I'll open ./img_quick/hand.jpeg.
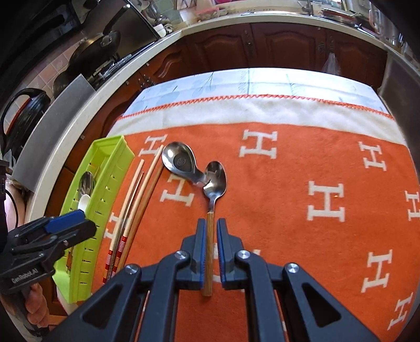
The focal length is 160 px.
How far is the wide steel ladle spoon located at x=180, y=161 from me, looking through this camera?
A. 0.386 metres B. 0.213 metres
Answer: B. 0.213 metres
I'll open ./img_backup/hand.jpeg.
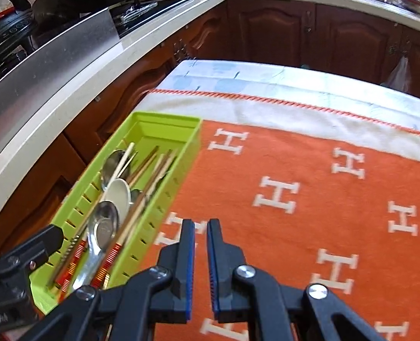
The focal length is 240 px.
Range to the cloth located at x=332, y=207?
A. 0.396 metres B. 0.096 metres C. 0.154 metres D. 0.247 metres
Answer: D. 0.247 metres
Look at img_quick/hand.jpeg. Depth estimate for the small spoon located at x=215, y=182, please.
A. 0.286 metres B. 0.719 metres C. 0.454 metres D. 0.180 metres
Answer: D. 0.180 metres
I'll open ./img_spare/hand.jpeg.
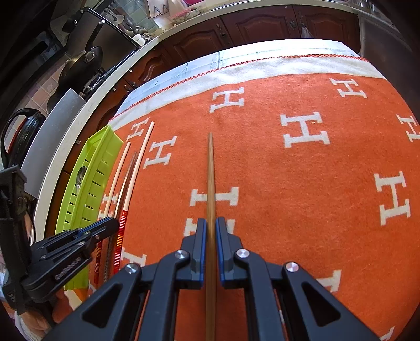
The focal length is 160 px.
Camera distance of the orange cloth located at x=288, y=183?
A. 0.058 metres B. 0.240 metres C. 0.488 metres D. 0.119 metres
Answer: D. 0.119 metres
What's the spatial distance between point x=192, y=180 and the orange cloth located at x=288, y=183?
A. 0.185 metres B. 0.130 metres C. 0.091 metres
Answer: C. 0.091 metres
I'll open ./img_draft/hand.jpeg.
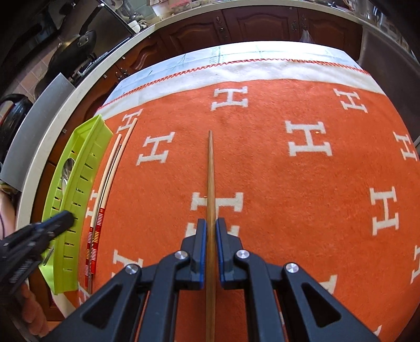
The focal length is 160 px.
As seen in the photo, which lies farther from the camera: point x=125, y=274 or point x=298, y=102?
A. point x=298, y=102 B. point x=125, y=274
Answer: A. point x=298, y=102
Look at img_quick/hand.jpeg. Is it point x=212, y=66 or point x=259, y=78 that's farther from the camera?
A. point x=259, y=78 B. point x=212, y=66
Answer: B. point x=212, y=66
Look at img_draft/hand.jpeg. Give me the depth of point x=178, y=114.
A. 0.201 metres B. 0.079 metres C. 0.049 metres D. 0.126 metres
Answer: A. 0.201 metres
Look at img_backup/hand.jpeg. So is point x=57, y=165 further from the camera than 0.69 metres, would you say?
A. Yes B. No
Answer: B. No
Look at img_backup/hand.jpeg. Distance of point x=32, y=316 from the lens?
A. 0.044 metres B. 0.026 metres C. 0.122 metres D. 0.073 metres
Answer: D. 0.073 metres
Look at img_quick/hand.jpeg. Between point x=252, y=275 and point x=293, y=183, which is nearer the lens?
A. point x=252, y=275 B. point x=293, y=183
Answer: A. point x=252, y=275
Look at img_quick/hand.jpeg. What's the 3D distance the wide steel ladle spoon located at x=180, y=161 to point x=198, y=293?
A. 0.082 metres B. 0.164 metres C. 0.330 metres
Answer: B. 0.164 metres
